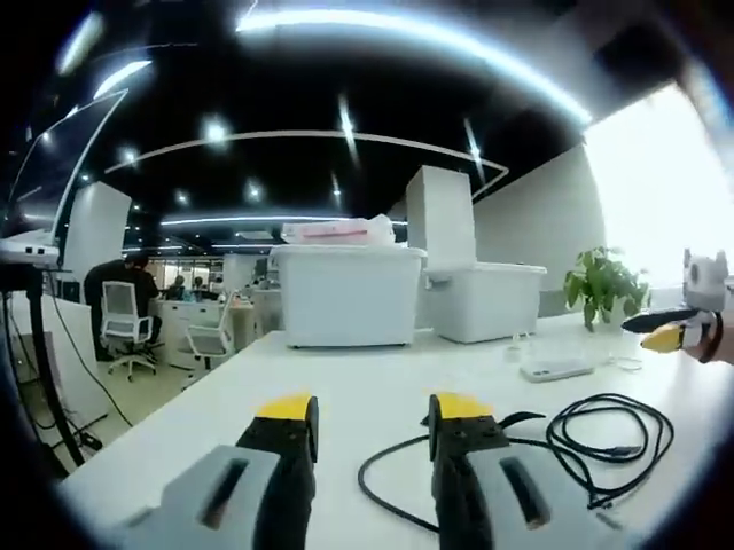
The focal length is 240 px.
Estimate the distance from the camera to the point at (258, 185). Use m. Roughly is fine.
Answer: 3.7 m
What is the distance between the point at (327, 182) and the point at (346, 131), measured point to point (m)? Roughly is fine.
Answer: 1.6 m
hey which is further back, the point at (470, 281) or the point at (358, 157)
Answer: The point at (358, 157)
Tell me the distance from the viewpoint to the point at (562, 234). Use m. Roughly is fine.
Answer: 2.3 m
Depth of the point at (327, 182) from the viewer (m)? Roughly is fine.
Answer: 3.9 m
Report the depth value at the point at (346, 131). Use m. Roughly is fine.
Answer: 2.4 m
